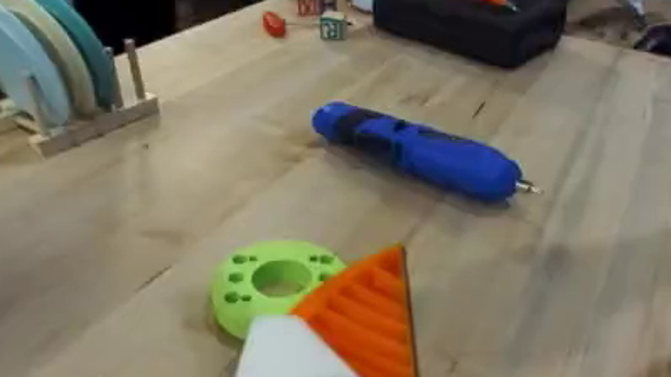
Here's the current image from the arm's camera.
required jaw opening for the blue screwdriver @ (457, 164)	4 centimetres
dist the blue screwdriver @ (457, 164) to the black case @ (427, 14)	39 centimetres
the blue screwdriver @ (457, 164) actual length	22 centimetres
